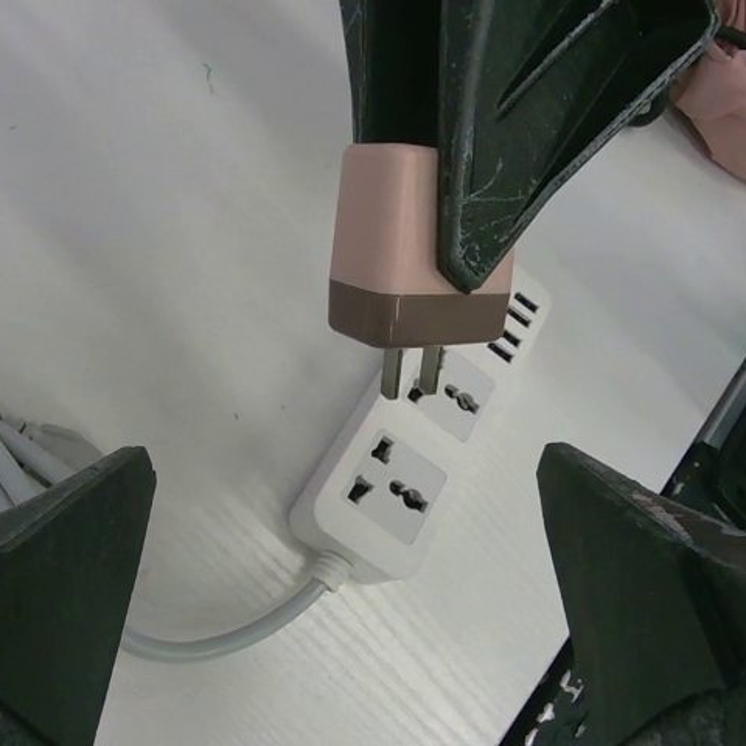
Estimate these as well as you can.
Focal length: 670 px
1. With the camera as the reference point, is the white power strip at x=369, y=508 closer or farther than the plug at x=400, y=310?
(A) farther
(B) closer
A
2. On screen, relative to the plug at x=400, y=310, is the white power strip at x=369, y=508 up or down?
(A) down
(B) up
A
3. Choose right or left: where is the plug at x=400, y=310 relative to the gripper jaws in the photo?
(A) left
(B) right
B
